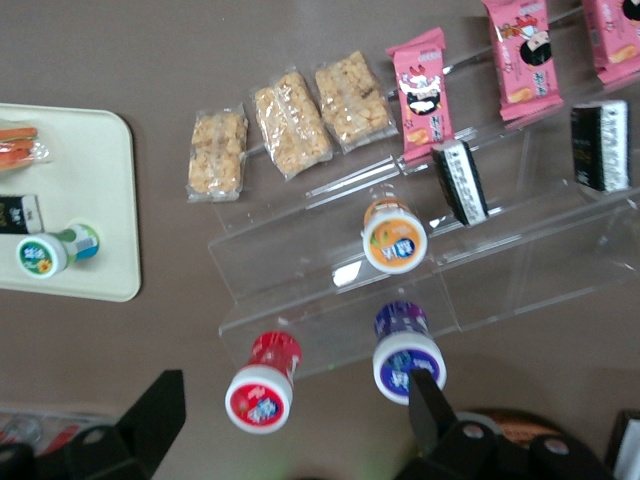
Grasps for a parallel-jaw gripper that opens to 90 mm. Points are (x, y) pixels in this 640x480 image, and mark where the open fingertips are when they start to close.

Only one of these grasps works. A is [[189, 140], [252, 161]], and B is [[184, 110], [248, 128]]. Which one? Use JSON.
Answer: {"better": "A", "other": "off_balance"}

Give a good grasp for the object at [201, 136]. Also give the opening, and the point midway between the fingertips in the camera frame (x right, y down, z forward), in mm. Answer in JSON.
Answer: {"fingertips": [[187, 155], [253, 156]], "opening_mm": 84, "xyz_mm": [-128, -105, 473]}

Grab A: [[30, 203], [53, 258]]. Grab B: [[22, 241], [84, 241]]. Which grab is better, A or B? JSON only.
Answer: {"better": "B", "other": "finger_hits_object"}

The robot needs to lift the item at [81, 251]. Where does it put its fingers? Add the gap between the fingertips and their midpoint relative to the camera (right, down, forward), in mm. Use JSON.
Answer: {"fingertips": [[41, 224], [69, 277]], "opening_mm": 75, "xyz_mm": [-352, 14, 500]}

